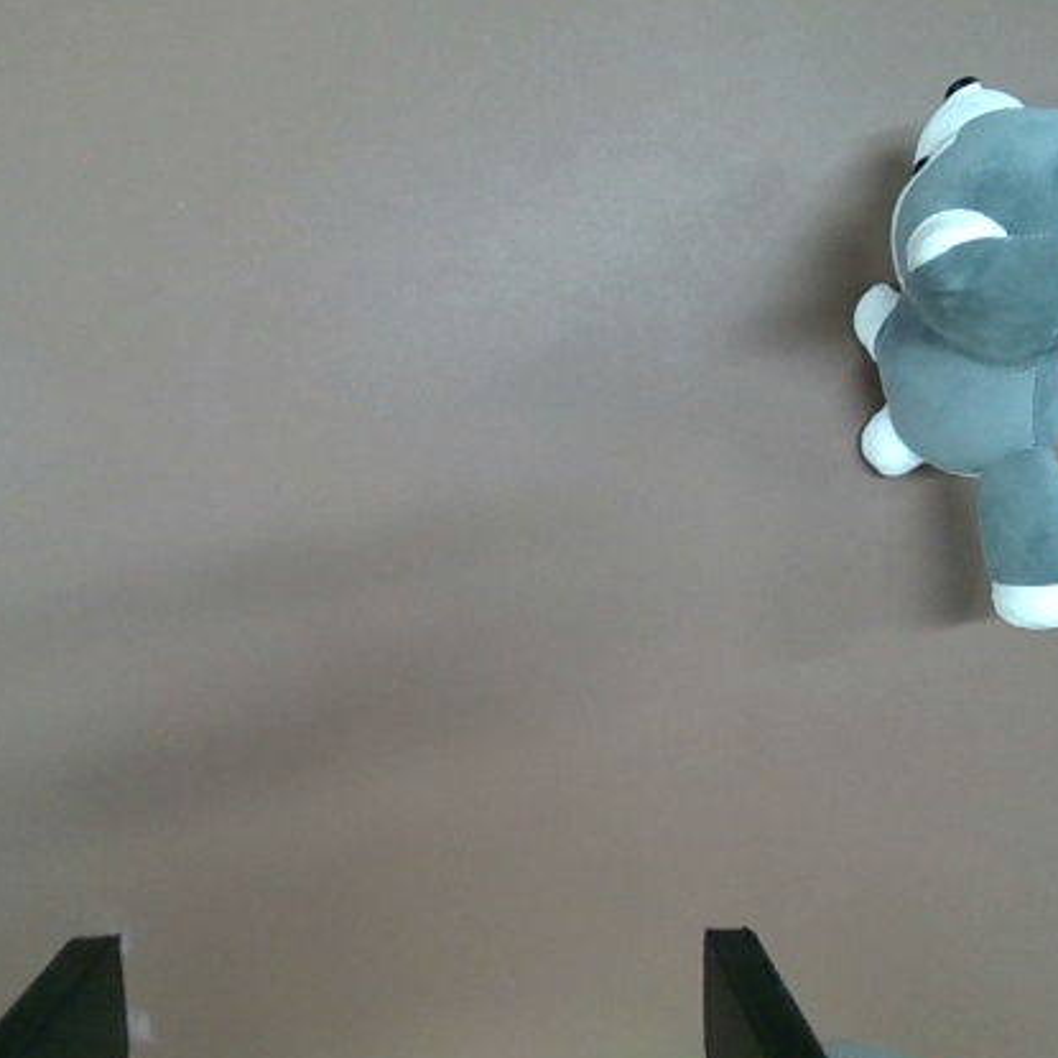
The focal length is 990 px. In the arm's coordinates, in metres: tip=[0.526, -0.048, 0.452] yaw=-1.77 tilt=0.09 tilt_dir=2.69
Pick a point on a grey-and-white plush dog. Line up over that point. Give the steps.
Grey-and-white plush dog: pixel (1008, 332)
Spot straight below the gripper: (470, 540)
Error right in the image ≈ 0.257 m
Error up in the image ≈ 0.114 m
Image right, in the arm's axes = (cos(yaw), sin(yaw)) = (cos(-1.77), sin(-1.77)) = (-0.198, -0.980)
Image up, in the arm's axes = (-sin(yaw), cos(yaw)) = (0.980, -0.198)
Move = error right · image right + error up · image up = 0.257 · (-0.198, -0.980) + 0.114 · (0.980, -0.198) = (0.061, -0.274) m
Target = tip + move = (0.526, -0.048) + (0.061, -0.274) = (0.587, -0.322) m
Length of the move = √(0.061² + (-0.274)²) = 0.281 m
Already lined up (within 0.02 m)? 0.281 ≥ 0.02, so no
